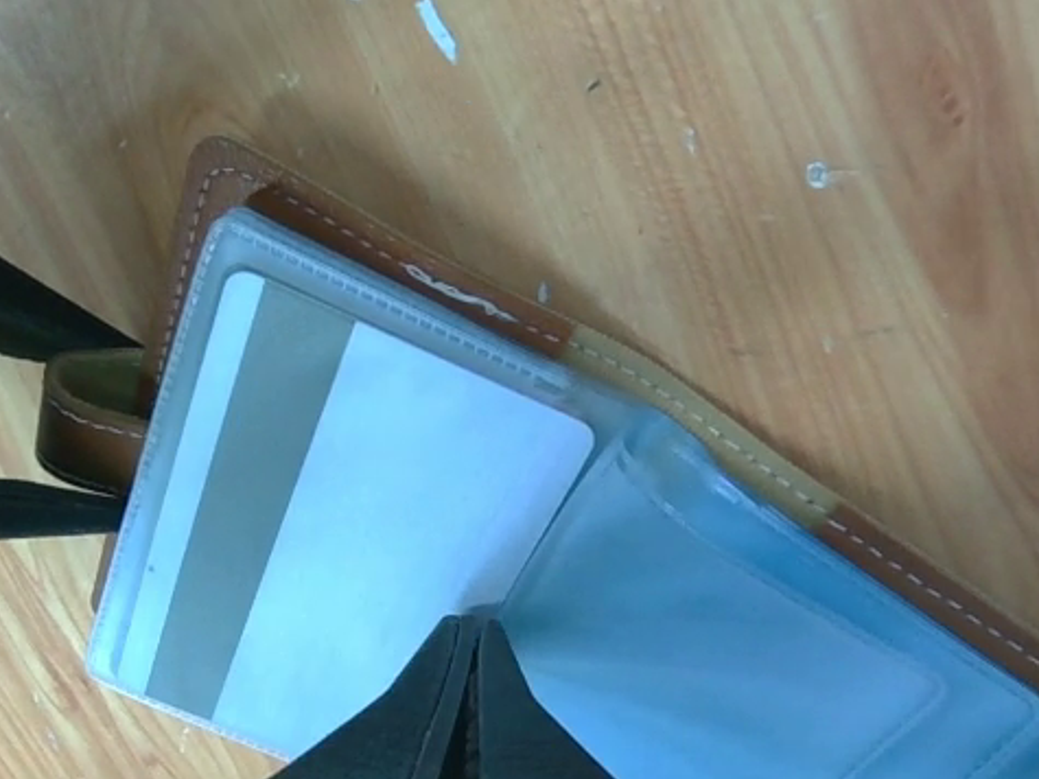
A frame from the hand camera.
Ignore everything else; how wide is the white credit card near (x=344, y=500)? Tell me briefly.
Close to 5.4 cm.
depth of the white credit card near (x=344, y=500)
Tell me briefly.
Approximately 14.1 cm.
